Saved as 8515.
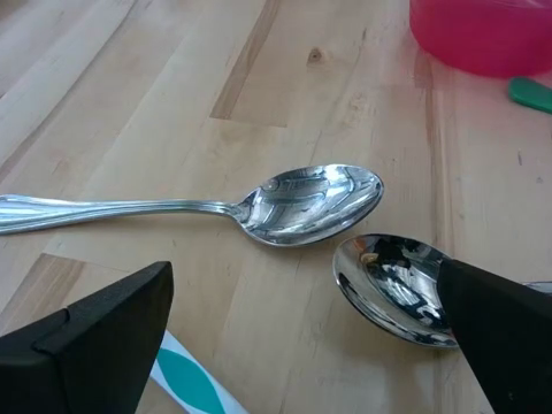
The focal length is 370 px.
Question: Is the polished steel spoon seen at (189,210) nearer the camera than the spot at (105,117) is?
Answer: yes

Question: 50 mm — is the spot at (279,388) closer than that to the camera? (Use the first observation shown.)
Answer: no

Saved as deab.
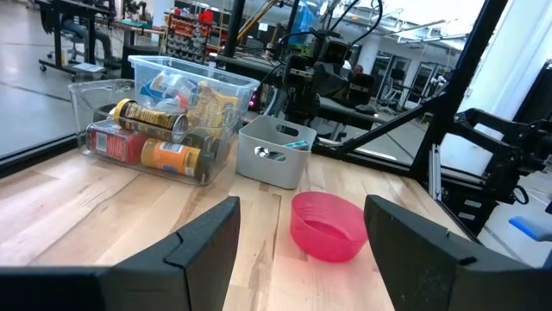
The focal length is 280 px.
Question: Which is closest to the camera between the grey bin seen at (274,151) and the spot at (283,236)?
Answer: the spot at (283,236)

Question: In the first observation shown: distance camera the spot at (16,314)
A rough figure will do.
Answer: 146 mm

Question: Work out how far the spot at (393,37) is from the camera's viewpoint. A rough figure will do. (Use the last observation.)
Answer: 4034 mm

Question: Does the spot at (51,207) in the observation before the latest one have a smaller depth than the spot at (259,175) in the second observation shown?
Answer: yes

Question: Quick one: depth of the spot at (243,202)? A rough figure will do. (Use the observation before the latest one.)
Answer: 166 mm

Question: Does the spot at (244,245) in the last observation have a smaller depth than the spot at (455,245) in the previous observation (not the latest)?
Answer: no

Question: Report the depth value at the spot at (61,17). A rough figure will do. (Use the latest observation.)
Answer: 3570 mm

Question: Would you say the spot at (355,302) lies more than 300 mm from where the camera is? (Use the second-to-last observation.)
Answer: no

